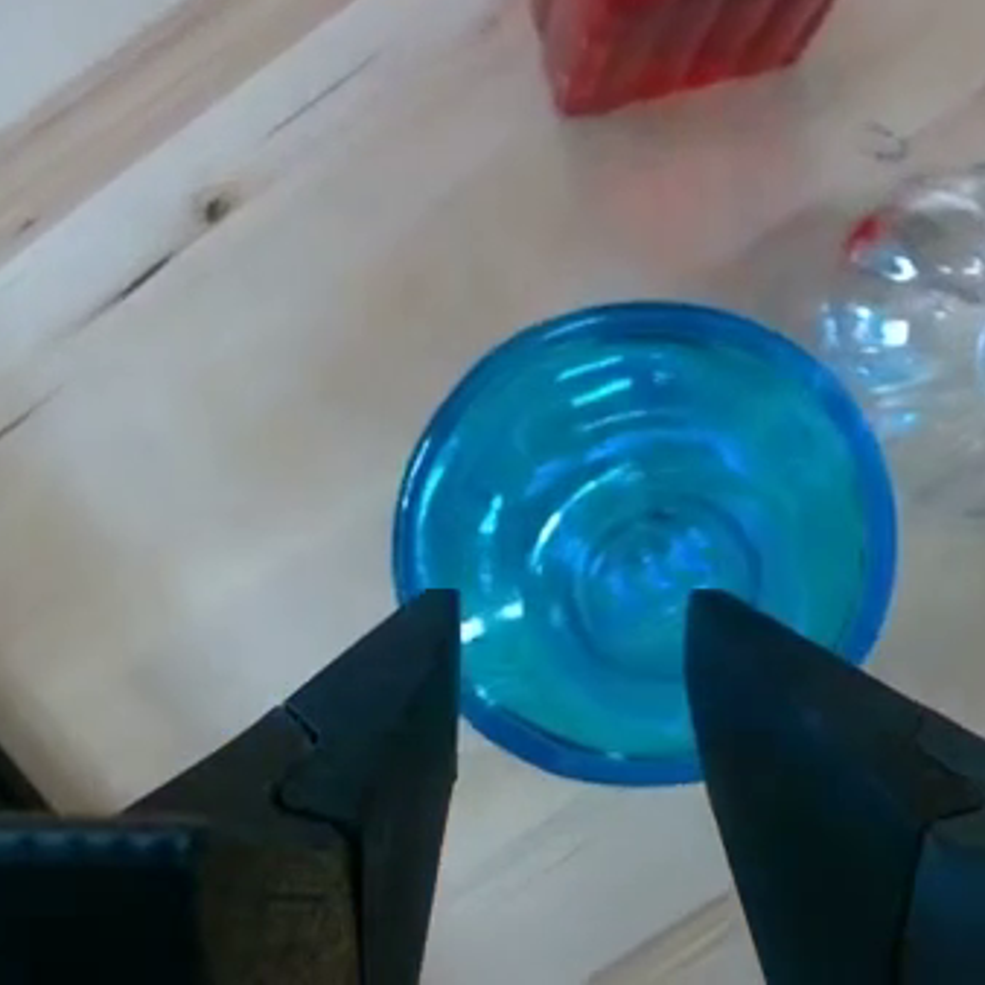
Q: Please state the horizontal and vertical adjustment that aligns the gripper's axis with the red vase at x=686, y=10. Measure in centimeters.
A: Right by 1.9 cm, up by 7.3 cm.
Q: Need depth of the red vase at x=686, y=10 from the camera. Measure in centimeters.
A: 14.8 cm.
